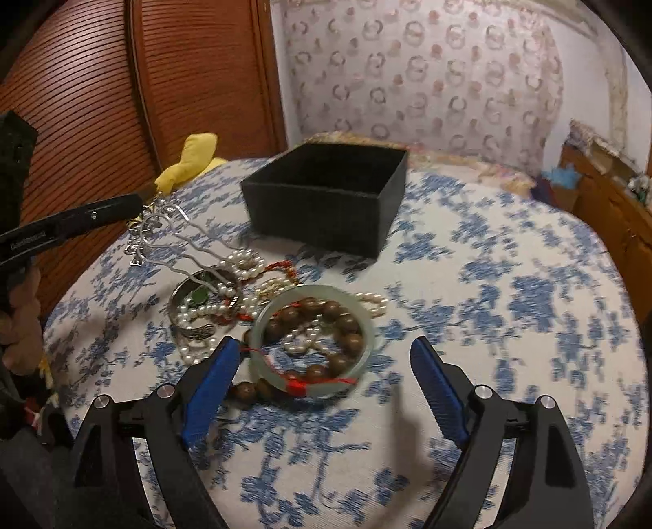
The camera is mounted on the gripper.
(1) For this image, is the camera closer to the spot at (523,277) or not, when compared with the spot at (523,396)? Return a boolean.
Solution: False
(2) Okay, the spot at (146,221) versus the spot at (245,214): which one's closer to the camera? Tell me briefly.
Solution: the spot at (146,221)
(3) depth of the spot at (480,137)
Tell me briefly.
Solution: Roughly 147.2 centimetres.
(4) Quick one: depth of the spot at (250,141)? Tell me briefly.
Solution: It's about 111.8 centimetres away.
